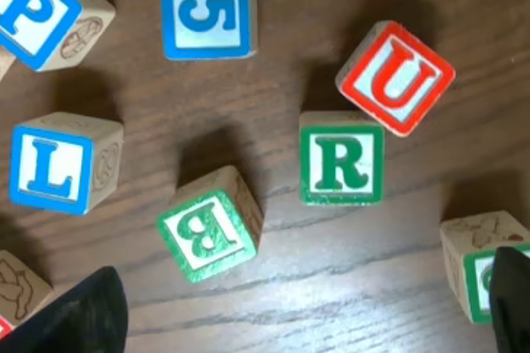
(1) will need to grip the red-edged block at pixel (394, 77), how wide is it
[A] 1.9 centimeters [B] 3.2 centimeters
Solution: [B] 3.2 centimeters
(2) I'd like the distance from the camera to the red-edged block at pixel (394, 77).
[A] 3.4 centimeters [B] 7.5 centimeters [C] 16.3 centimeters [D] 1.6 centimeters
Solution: [C] 16.3 centimeters
